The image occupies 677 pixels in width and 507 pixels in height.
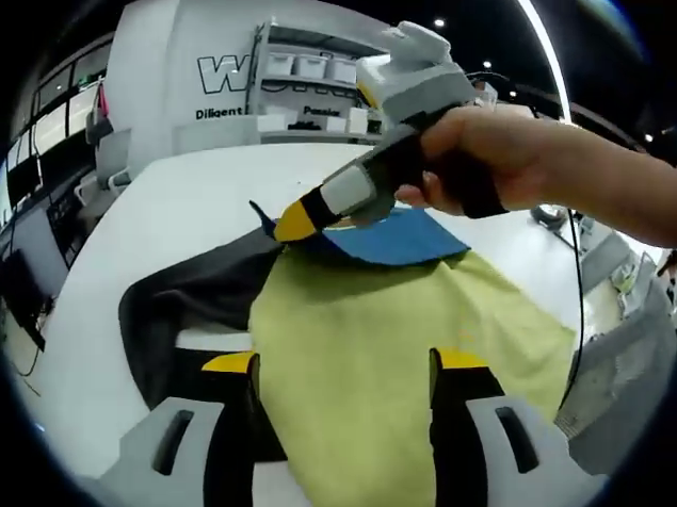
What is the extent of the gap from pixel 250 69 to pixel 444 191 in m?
2.772

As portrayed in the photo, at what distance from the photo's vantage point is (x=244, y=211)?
0.351m

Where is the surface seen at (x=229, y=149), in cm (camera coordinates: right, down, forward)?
(-45.9, -43.4, 79.9)

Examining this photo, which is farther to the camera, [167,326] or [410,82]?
[167,326]

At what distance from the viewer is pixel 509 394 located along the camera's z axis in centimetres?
12.8

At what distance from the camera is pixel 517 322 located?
7.94 inches

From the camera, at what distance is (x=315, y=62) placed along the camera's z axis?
5.219ft

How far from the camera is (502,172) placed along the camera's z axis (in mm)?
104

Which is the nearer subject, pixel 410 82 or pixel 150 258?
pixel 410 82

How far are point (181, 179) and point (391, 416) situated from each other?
64.9 centimetres

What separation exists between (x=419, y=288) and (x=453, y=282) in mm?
50

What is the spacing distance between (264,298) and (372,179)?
145mm

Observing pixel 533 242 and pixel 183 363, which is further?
pixel 533 242

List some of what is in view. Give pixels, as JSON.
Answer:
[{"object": "white wall", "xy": [174, 77]}, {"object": "shelves", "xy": [308, 87]}]

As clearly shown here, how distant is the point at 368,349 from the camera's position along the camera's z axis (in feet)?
0.564

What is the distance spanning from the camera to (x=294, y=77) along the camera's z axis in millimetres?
1581

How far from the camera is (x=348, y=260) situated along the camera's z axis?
26.8 centimetres

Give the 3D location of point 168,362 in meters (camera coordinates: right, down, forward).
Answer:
(-0.133, 0.085, 0.124)
